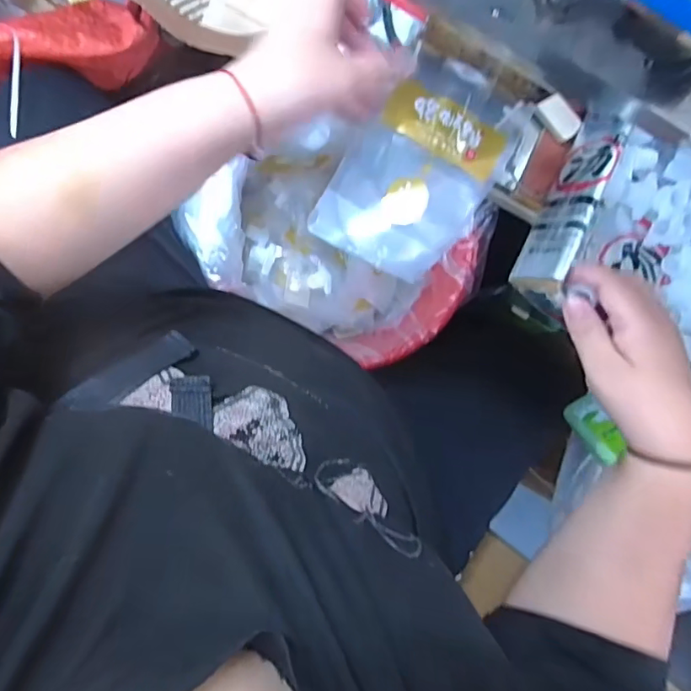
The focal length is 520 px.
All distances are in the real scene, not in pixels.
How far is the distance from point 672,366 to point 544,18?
245mm

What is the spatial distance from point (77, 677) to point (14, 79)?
1.517 feet

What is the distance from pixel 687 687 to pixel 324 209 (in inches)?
62.78

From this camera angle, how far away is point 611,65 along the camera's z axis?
317 millimetres

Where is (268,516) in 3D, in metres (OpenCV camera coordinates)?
(-0.039, 0.080, 0.259)

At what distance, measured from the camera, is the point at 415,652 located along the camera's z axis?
0.255m

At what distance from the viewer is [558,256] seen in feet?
1.405

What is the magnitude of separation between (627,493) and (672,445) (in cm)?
4.6

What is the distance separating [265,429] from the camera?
0.340m

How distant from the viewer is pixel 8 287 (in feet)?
0.931

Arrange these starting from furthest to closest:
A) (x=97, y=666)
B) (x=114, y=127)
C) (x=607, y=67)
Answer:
1. (x=607, y=67)
2. (x=114, y=127)
3. (x=97, y=666)

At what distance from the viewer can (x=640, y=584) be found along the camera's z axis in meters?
0.405

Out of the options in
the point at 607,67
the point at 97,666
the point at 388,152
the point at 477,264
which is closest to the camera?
the point at 97,666

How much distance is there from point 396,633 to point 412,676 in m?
0.016

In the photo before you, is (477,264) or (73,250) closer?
(73,250)

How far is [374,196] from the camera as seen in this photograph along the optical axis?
1.254 ft

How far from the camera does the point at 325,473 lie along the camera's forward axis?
343 millimetres

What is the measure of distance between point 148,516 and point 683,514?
0.357 metres

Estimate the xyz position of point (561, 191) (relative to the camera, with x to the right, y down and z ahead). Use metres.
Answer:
(0.181, -0.135, 0.459)

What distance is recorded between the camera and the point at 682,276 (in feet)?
1.627

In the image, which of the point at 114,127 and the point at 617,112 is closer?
the point at 114,127

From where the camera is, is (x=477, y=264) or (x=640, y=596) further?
(x=477, y=264)

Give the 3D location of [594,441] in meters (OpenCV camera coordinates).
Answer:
(0.248, 0.092, 0.588)
